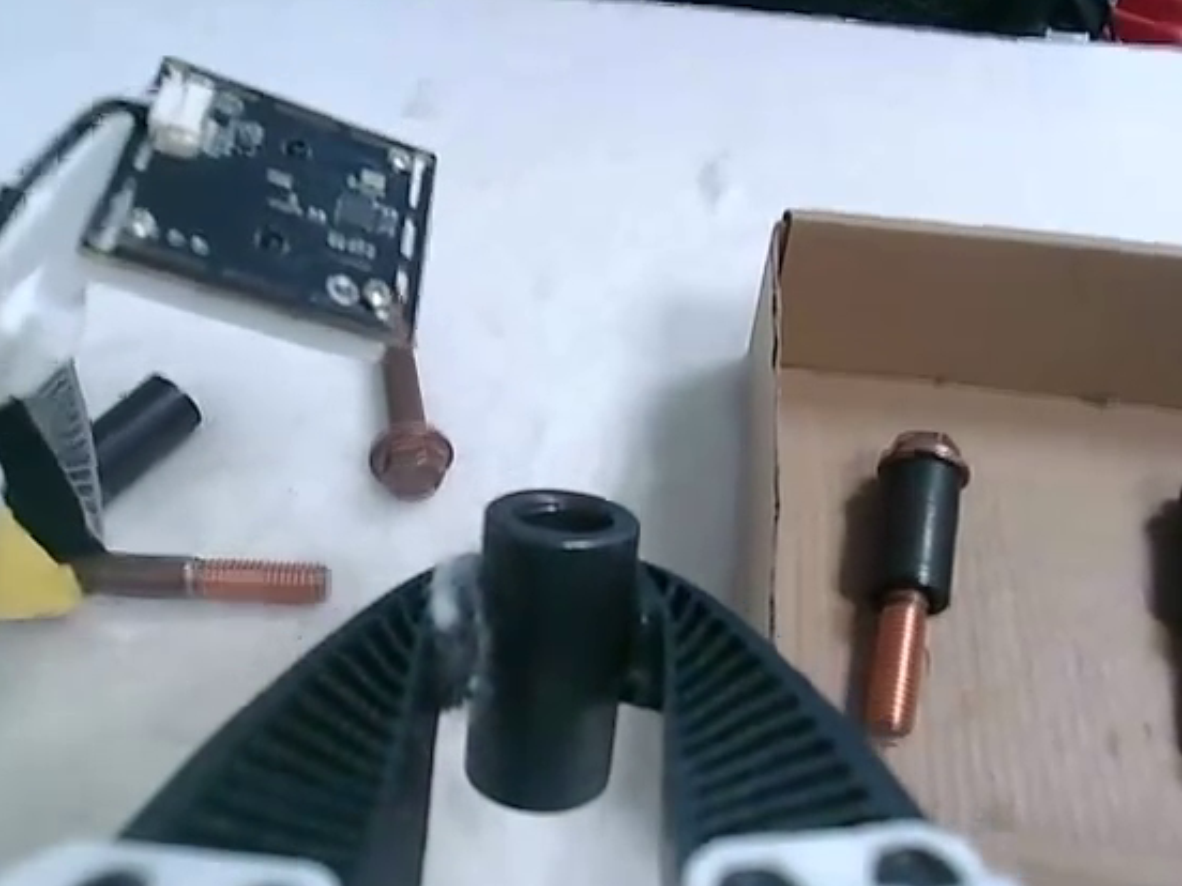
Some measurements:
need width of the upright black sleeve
2.0 centimetres
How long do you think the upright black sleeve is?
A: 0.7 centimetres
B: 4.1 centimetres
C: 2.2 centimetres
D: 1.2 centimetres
B
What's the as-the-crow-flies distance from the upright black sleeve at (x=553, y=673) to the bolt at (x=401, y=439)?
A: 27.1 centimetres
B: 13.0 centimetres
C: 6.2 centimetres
B
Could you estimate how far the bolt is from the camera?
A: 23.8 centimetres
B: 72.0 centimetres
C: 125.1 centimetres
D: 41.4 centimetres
A
